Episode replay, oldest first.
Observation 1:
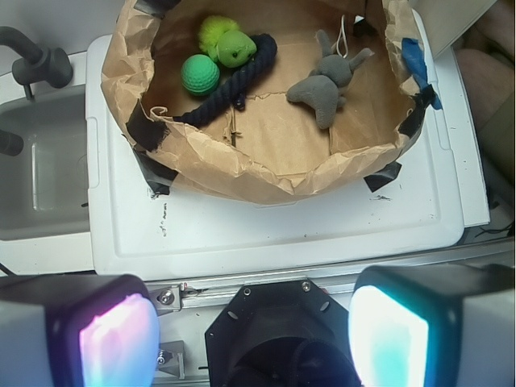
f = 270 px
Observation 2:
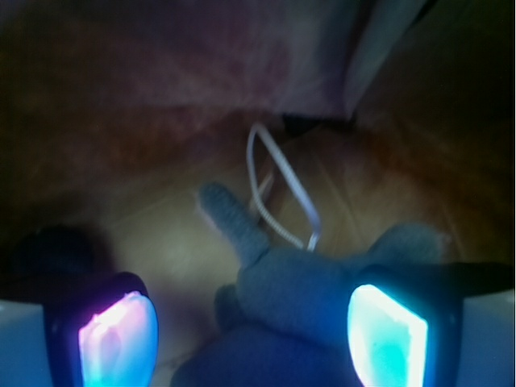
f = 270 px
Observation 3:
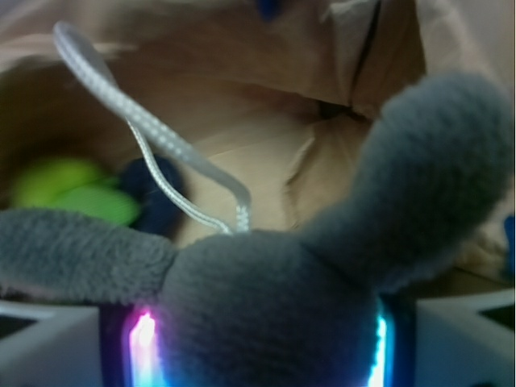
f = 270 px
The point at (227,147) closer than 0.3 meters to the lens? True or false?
true
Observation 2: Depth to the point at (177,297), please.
0.104 meters.
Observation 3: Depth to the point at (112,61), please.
Somewhere near 0.098 meters.
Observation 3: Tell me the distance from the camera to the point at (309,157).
Somewhere near 0.160 meters.
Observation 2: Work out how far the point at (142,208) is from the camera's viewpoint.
The point at (142,208) sits about 0.111 meters away.
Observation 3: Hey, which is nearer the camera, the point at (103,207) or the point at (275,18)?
The point at (275,18) is closest.
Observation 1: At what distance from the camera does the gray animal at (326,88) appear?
I'd say 0.251 meters.
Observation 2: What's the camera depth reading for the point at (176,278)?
About 0.106 meters.
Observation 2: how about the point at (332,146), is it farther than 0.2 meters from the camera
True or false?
false
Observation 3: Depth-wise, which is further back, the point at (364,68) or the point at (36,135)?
The point at (36,135) is the more distant one.
